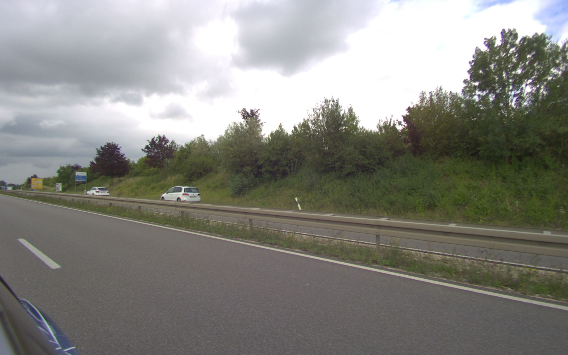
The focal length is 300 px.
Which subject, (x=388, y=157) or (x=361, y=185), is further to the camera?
(x=388, y=157)

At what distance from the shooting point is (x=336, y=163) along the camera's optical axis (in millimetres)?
27630

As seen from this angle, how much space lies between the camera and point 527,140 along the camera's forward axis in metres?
17.0

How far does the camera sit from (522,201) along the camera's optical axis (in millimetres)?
15773

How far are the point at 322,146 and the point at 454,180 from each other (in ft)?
36.2

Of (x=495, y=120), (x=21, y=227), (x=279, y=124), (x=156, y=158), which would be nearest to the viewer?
(x=21, y=227)

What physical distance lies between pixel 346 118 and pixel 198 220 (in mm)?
18058

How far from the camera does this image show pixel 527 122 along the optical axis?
17.0 metres

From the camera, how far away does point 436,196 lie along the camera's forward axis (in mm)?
17974

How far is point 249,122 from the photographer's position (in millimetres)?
32910

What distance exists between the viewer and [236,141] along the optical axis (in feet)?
105

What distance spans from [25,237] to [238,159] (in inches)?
917

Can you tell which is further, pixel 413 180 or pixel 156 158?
pixel 156 158

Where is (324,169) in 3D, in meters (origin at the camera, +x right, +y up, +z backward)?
(4.06, 0.59, -26.68)

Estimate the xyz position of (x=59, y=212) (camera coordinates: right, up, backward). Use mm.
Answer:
(-12132, -1923, -16230)

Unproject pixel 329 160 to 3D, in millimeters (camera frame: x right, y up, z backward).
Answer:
(4508, 1390, -26555)

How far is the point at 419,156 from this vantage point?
24073 millimetres

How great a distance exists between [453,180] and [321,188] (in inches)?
385

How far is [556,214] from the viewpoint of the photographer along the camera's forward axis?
14.2 m

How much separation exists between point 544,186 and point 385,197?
844cm

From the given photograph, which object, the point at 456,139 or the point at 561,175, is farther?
the point at 456,139

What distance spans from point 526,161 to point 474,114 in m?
3.94

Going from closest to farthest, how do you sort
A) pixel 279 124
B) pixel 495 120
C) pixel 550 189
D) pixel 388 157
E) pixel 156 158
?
pixel 550 189, pixel 495 120, pixel 388 157, pixel 279 124, pixel 156 158
